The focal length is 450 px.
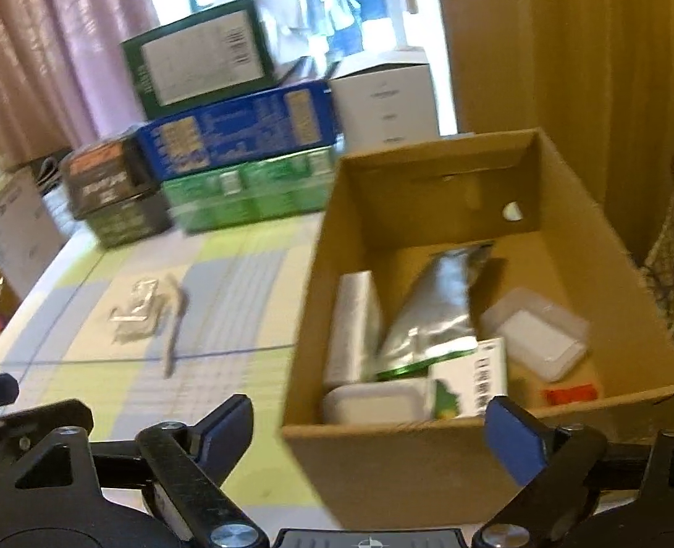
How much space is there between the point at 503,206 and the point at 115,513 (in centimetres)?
48.8

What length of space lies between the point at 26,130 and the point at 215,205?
163.6 centimetres

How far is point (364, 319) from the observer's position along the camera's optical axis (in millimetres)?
352

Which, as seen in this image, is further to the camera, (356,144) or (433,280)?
(356,144)

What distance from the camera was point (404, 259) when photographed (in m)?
0.518

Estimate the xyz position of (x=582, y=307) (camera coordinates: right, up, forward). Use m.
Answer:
(0.213, -0.028, 0.362)

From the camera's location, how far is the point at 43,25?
50.81 inches

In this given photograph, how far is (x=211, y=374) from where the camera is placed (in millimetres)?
451

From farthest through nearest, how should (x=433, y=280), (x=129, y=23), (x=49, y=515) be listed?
(x=129, y=23) → (x=433, y=280) → (x=49, y=515)

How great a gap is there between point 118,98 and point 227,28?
130.2 cm

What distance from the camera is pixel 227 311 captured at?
52.6 cm

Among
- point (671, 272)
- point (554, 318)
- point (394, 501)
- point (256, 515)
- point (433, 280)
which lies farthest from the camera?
point (671, 272)

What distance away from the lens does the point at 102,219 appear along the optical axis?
0.686 metres

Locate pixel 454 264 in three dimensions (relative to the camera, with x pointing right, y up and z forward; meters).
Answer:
(0.102, 0.008, 0.394)

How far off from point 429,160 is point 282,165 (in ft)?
0.739

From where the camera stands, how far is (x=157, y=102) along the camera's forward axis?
0.569 meters

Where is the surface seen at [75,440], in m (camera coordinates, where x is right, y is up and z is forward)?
(-0.052, -0.032, 0.077)

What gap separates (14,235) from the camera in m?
1.200

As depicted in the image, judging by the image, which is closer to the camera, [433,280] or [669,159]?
[433,280]

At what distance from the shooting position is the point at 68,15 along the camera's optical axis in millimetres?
1296

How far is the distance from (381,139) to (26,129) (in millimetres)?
1817

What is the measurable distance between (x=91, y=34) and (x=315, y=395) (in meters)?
1.700

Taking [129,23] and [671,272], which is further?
[129,23]
